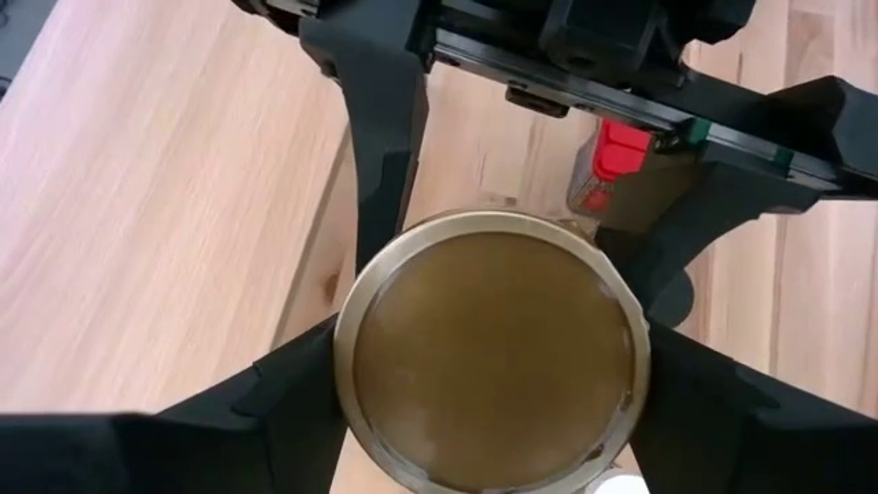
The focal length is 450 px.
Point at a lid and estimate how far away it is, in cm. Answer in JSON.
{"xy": [491, 343], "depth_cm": 8.4}
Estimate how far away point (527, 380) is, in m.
0.084
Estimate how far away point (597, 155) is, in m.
0.312
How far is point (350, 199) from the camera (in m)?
0.391
